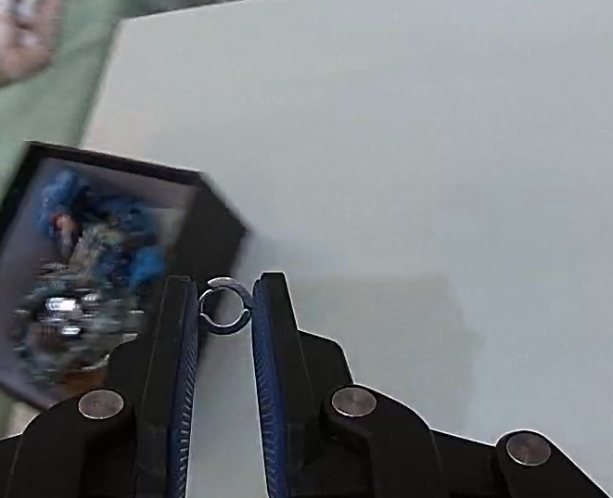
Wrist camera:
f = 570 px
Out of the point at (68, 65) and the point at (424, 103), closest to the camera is the point at (424, 103).
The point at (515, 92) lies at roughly 10.2 inches from the camera.
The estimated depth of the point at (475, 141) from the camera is 10.2 inches.
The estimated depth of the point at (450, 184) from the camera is 10.0 inches.
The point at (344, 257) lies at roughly 10.1 inches from the camera.
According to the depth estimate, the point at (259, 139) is 11.4 inches from the camera.
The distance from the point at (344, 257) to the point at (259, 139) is 3.2 inches.
